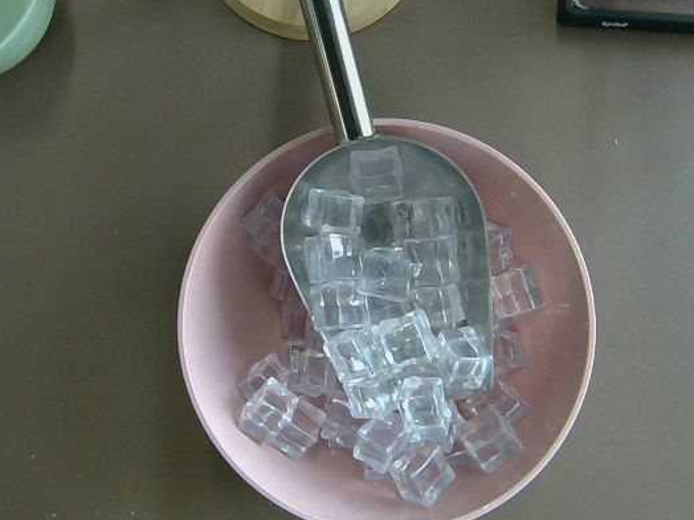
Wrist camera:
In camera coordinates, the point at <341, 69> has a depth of 272 millimeters.
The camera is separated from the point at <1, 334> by 391 millimeters.
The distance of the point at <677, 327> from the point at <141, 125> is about 365 millimeters.
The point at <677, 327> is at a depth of 384 millimeters.
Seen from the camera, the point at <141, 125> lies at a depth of 399 millimeters.
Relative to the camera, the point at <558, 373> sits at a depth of 310 millimeters.
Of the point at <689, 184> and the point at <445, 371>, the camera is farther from the point at <689, 184>.
